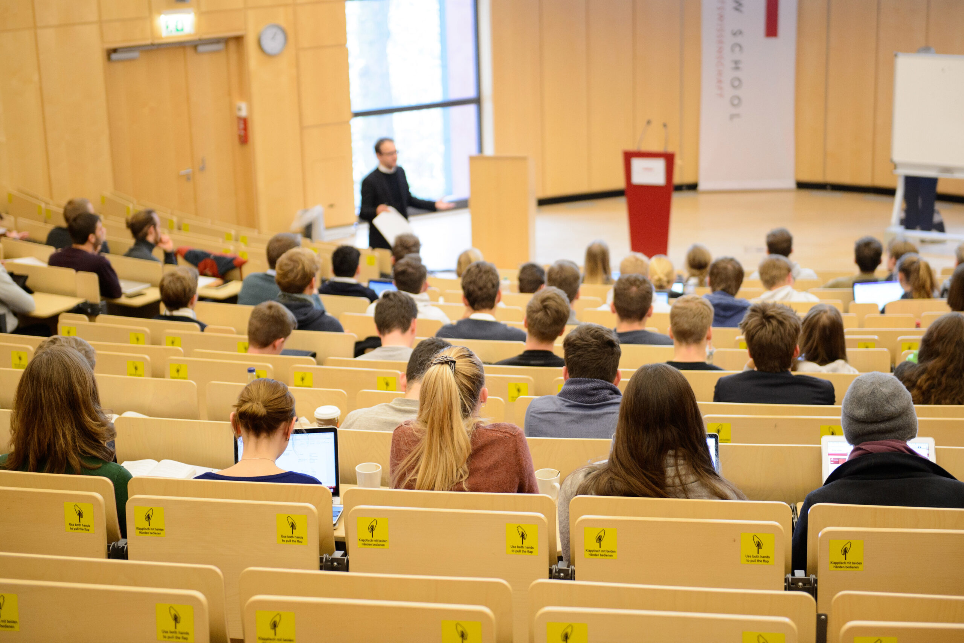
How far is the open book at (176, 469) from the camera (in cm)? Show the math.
Edge pixels: (121, 465), (218, 471)
True size ≈ 35.2 cm
Size in the image = sqrt((218 - 121)^2 + (471 - 465)^2) = 97 px
Focal length ≈ 900 px
Depth = focal length * true size / size in the image = 900 * 35.2 / 97 = 326.6 cm
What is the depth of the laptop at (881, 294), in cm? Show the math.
Edge pixels: (853, 295), (903, 292)
True size ≈ 37.3 cm
Size in the image = sqrt((903 - 853)^2 + (295 - 292)^2) = 50 px
Depth = focal length * true size / size in the image = 900 * 37.3 / 50 = 671.4 cm
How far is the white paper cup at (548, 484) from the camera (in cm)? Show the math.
Edge pixels: (553, 468), (554, 499)
True size ≈ 10.3 cm
Size in the image = sqrt((554 - 553)^2 + (499 - 468)^2) = 31 px
Depth = focal length * true size / size in the image = 900 * 10.3 / 31 = 299.0 cm
